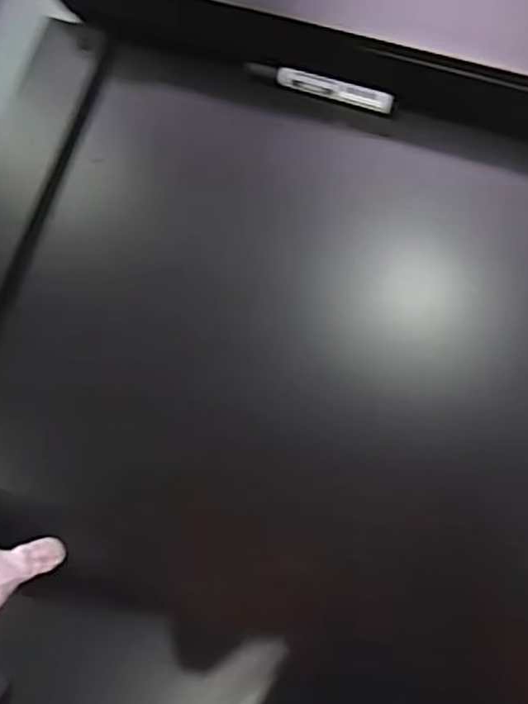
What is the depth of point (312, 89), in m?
0.573
